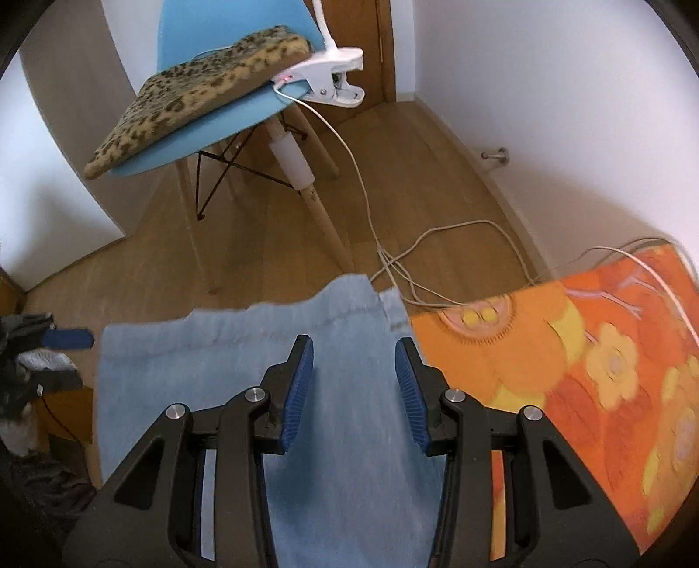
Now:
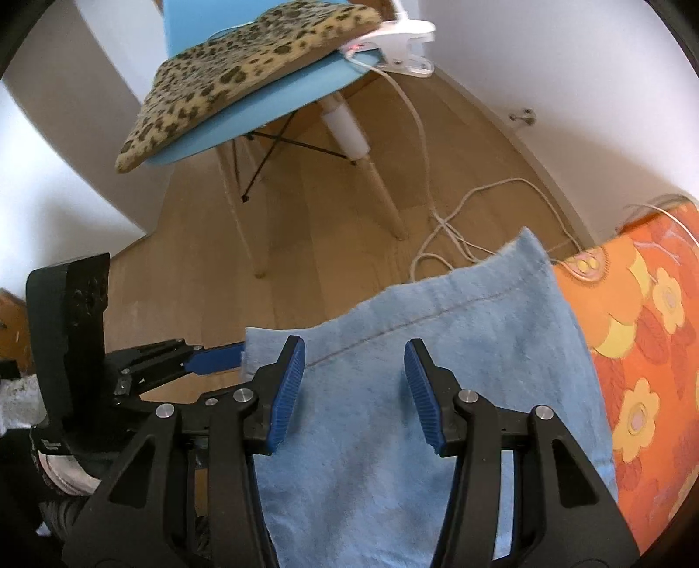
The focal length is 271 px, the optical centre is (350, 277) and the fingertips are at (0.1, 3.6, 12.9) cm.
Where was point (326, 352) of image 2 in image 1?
[144, 352]
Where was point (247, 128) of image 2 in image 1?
[183, 153]
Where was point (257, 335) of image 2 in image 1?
[112, 331]
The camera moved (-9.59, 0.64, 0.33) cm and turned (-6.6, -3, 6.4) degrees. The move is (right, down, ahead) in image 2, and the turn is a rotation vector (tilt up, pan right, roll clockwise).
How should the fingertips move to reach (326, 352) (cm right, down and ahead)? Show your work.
Match in image 1: (144, 352)
Lens distortion: too large to triangulate
Estimated depth: about 14.8 cm
Right of the camera = (x - centre x) * depth / focal length = (326 - 350) * 14.8 / 271 = -1.3 cm
Down from the camera = (y - centre y) * depth / focal length = (352 - 277) * 14.8 / 271 = 4.1 cm
From the fingertips = (right, down, depth) - fingertips = (-1.3, 4.1, 14.8) - (0.1, 3.6, 12.9) = (-1.4, 0.5, 1.9) cm
Between the fingers? no
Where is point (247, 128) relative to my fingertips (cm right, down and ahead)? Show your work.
Match in image 1: (183, 153)
Lens distortion: too large to triangulate
Estimated depth: about 25.0 cm
Right of the camera: about -11.4 cm
Down from the camera: about -16.5 cm
From the fingertips = (right, down, depth) - fingertips = (-11.4, -16.5, 25.0) - (0.1, 3.6, 12.9) = (-11.5, -20.1, 12.1) cm
Between the fingers? no
